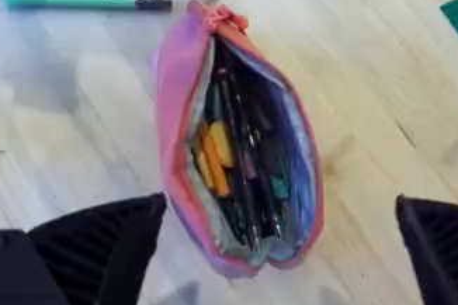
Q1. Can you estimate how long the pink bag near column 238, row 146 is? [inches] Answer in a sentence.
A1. A ruler laid along the pink bag near column 238, row 146 would read about 8.1 in.

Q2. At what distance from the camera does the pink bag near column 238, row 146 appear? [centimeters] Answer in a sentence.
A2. The depth of the pink bag near column 238, row 146 is 41.8 cm.

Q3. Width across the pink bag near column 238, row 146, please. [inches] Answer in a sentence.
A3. The span of the pink bag near column 238, row 146 from edge to edge is 4.5 in.

